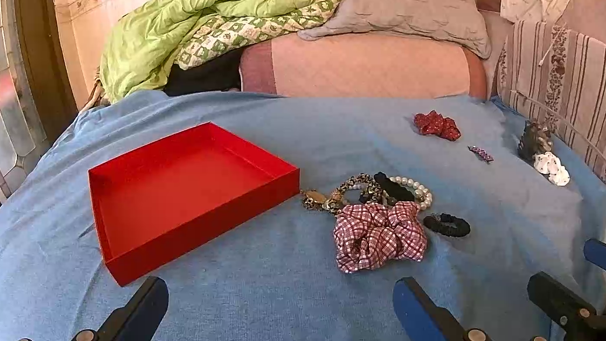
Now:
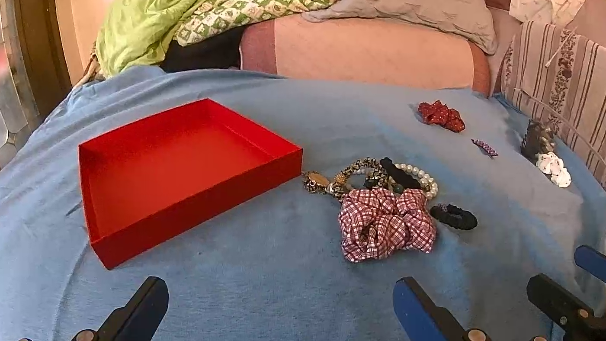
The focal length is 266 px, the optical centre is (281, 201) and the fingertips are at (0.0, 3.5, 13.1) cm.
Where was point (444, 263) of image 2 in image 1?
[436, 271]
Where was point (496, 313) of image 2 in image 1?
[488, 318]
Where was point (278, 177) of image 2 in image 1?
[278, 196]
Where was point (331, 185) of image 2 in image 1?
[328, 202]
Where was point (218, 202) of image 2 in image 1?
[221, 222]
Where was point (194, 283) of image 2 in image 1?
[199, 297]
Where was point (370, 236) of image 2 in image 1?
[362, 248]
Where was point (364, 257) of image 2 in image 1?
[357, 268]
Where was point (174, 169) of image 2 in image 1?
[180, 192]
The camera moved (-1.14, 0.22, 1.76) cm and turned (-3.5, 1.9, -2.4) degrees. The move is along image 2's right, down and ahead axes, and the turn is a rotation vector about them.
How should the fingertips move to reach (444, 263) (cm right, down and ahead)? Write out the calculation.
Match in image 1: (436, 271)
Lens distortion: too large to triangulate
Depth by eye ~ 20.3 cm
Right of the camera ~ 14.8 cm
Down from the camera ~ 5.6 cm
Offset = (right, down, depth) - fingertips = (14.8, 5.6, 20.3) - (0.0, 3.5, 13.1) = (14.8, 2.1, 7.2) cm
Between the fingers? no
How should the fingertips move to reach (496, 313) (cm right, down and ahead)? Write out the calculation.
Match in image 1: (488, 318)
Lens distortion: too large to triangulate
Depth by eye ~ 15.3 cm
Right of the camera ~ 18.1 cm
Down from the camera ~ 9.3 cm
Offset = (right, down, depth) - fingertips = (18.1, 9.3, 15.3) - (0.0, 3.5, 13.1) = (18.1, 5.8, 2.2) cm
Between the fingers? no
